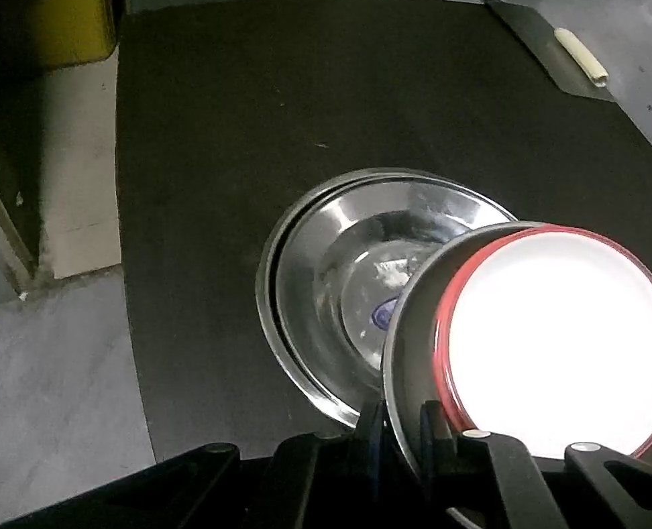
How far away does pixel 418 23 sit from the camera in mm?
461

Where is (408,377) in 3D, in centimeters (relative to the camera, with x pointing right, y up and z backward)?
(2.5, -3.5, -15.3)

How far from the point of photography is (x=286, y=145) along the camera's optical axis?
0.34 m

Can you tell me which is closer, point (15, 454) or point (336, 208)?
point (336, 208)

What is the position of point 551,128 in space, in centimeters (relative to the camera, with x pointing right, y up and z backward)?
(19.3, 12.3, -39.8)

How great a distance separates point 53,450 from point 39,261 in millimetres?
454

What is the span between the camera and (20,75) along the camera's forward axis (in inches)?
54.79

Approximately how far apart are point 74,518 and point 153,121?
0.32m

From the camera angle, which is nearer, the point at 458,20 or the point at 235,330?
the point at 235,330

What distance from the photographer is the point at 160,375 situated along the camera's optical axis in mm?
241

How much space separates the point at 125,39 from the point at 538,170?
0.37 metres

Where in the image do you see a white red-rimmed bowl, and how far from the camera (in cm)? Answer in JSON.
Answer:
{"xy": [560, 339], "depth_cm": 15.1}

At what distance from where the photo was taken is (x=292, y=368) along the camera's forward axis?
219mm

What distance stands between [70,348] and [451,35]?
0.95 metres

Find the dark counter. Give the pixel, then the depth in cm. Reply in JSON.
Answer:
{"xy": [279, 98], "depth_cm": 36.5}

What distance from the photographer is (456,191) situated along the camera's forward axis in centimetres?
28.9

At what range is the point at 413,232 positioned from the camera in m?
0.29

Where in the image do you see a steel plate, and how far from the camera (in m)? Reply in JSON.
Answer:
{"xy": [410, 339], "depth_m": 0.159}

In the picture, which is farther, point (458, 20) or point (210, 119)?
point (458, 20)

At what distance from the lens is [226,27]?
412 millimetres
